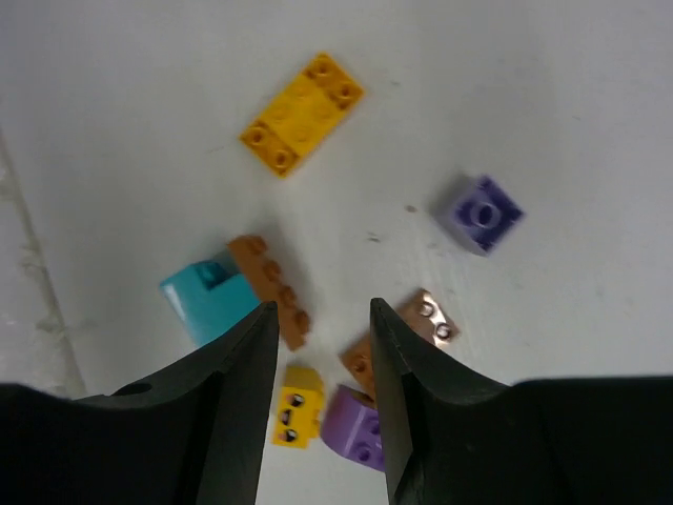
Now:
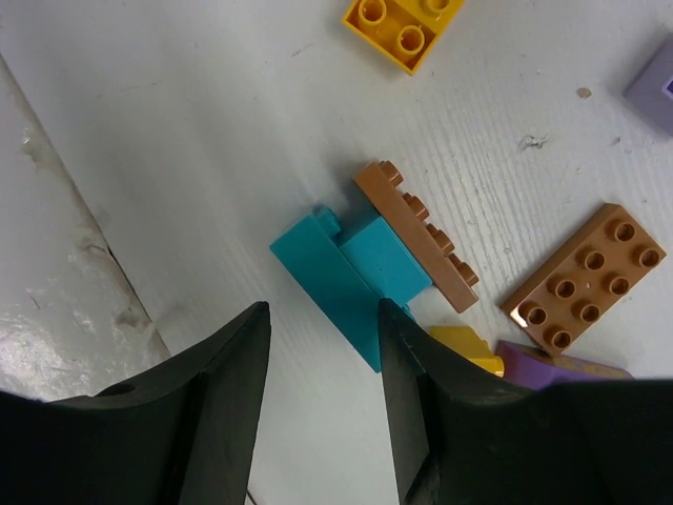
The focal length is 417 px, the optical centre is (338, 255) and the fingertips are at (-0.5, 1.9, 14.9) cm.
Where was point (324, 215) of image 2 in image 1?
[202, 266]
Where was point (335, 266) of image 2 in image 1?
[205, 305]
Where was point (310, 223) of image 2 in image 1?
[192, 271]
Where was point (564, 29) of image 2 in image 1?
[398, 165]
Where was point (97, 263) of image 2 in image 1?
[29, 278]
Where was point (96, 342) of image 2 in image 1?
[14, 341]
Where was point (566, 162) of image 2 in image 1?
[397, 255]
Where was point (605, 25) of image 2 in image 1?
[426, 167]
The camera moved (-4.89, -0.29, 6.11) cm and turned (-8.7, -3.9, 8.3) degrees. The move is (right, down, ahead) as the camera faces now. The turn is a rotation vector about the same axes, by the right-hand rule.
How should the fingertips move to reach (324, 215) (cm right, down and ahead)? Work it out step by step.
Match in image 1: (202, 266)
Lens distortion: small
With the camera's turn undone = (202, 266) rotated by (8.7, 3.9, -8.3) degrees = (231, 220)
Parallax in x = 231 - 324 = -93 px
Pixels from centre = 231 - 338 = -107 px
Depth = (focal length * move right - pixels from centre * move ahead) / parallax = (417 * (-4.89) - (-107) * 6.11) / (-93) = (-2039.13 - (-653.77)) / (-93) = -1385.36 / (-93) = 14.9 cm
Right of the camera = (x - centre x) * depth / focal length = (324 - 338) * 14.9 / 417 = -0.5 cm
Down from the camera = (y - centre y) * depth / focal length = (215 - 255) * 14.9 / 417 = -1.4 cm
Offset = (right, down, depth) - fingertips = (-0.5, -1.4, 14.9) - (-0.5, 1.9, 14.9) = (0.0, -3.3, 0.0) cm
Would the fingertips close on that exact spot? no
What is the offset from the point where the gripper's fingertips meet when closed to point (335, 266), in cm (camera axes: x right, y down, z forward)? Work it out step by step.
Match in image 1: (205, 305)
Lens distortion: small
With the camera's turn undone = (205, 305) rotated by (8.7, 3.9, -8.3) degrees = (241, 257)
Parallax in x = 241 - 335 = -94 px
Pixels from centre = 241 - 338 = -97 px
Depth = (focal length * move right - pixels from centre * move ahead) / parallax = (417 * (-4.89) - (-97) * 6.11) / (-94) = (-2039.13 - (-592.67)) / (-94) = -1446.46 / (-94) = 15.4 cm
Right of the camera = (x - centre x) * depth / focal length = (335 - 338) * 15.4 / 417 = -0.1 cm
Down from the camera = (y - centre y) * depth / focal length = (266 - 255) * 15.4 / 417 = 0.4 cm
Offset = (right, down, depth) - fingertips = (-0.1, 0.4, 15.4) - (-0.5, 1.9, 14.9) = (0.4, -1.5, 0.5) cm
Would the fingertips close on that exact spot? maybe
